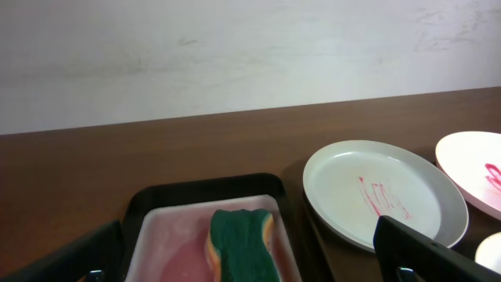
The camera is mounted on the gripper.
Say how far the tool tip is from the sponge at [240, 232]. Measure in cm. 17.9 centimetres
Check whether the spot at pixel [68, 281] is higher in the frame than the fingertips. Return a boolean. False
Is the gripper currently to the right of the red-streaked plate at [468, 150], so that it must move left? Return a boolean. False
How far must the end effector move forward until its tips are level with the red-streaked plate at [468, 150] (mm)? 275 millimetres
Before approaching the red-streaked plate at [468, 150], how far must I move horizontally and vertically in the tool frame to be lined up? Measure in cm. Right: 33.7 centimetres and down: 11.1 centimetres
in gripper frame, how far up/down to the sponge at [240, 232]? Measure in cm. Down: 12.8 centimetres
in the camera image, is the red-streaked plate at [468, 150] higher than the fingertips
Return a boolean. True
